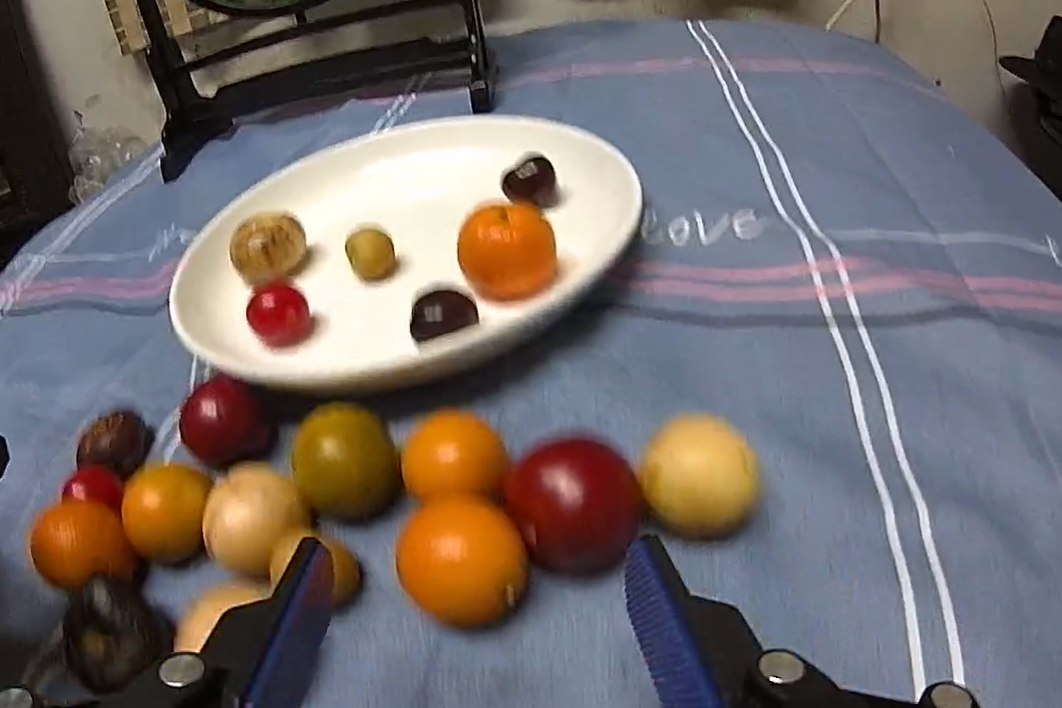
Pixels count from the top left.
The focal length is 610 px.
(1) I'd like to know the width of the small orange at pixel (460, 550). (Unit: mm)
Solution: 39
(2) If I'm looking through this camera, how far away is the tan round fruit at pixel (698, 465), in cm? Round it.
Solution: 17
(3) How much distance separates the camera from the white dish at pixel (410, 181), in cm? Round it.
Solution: 39
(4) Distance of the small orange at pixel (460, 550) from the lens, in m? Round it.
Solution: 0.17
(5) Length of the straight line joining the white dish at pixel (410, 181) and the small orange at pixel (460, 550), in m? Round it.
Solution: 0.29
